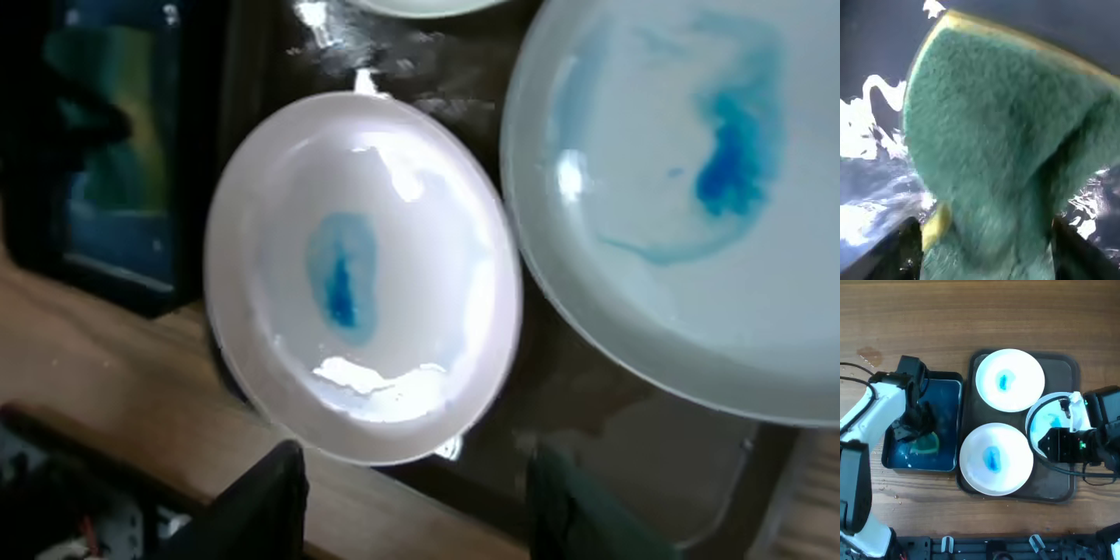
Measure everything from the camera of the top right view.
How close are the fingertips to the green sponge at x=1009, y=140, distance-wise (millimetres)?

36 mm

